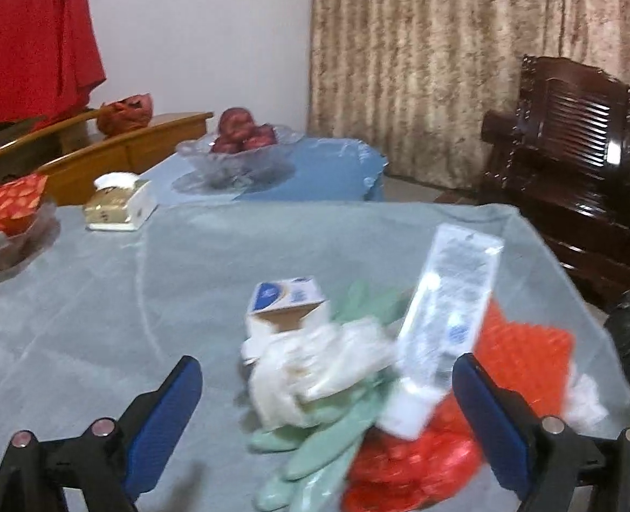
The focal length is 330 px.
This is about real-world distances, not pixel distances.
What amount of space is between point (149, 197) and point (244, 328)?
35.2 cm

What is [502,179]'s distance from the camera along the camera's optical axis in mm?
1113

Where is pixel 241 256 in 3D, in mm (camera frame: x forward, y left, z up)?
(403, 90, 0)

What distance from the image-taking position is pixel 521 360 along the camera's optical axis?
0.159 metres

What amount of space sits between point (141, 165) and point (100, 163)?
181mm

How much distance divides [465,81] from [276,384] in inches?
83.26

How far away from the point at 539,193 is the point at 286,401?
127.9 cm

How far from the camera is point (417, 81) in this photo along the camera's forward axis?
1.853 m

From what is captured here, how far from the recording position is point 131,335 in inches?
11.10

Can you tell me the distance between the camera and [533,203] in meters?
1.036

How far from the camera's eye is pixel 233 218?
1.551ft

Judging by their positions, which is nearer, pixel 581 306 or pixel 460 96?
pixel 581 306

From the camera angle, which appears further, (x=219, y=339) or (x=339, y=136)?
(x=339, y=136)

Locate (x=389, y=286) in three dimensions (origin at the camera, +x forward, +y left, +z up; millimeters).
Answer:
(343, -78, -32)

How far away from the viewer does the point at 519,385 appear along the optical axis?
15.1 centimetres

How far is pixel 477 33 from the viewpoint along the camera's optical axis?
4.840 ft

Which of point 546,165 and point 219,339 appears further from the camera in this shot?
point 546,165
